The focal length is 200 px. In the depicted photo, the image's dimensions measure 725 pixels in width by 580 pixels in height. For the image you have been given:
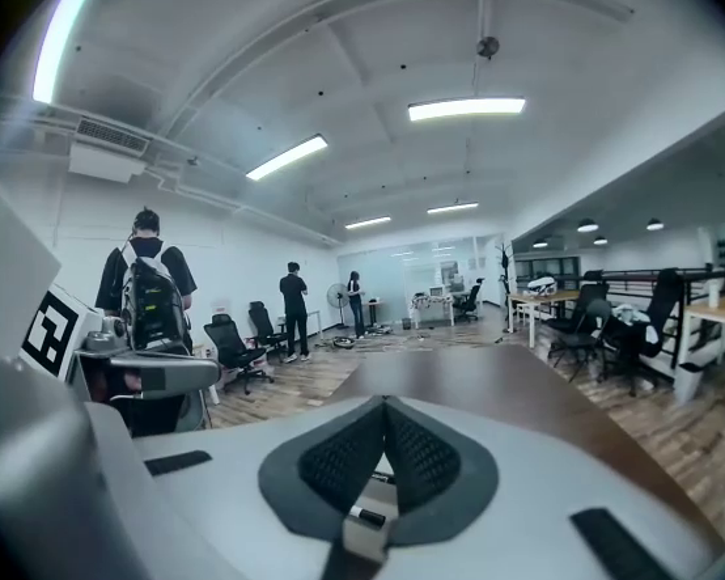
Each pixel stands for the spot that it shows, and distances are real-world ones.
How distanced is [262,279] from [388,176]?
11.044 feet

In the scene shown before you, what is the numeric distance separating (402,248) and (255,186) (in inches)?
148.66

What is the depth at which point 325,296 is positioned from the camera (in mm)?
5587

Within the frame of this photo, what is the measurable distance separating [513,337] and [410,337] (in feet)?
6.423

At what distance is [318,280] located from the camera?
17.728ft

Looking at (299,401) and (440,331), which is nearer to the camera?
(299,401)

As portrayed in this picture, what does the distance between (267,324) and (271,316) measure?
1.038 feet

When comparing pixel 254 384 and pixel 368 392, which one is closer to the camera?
pixel 368 392

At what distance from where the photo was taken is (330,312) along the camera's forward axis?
569.1cm

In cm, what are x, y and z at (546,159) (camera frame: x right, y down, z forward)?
(288.1, -221.9, 209.8)

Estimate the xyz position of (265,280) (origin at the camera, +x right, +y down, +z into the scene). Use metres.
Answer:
(-1.985, -0.201, 3.889)

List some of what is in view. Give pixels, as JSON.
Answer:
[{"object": "marker", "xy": [367, 513]}]

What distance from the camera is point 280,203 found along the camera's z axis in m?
4.001

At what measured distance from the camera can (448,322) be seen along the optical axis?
14.910ft

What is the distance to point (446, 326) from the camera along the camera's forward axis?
4.221 metres

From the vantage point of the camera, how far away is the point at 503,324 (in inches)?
139.39

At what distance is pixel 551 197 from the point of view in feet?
7.374
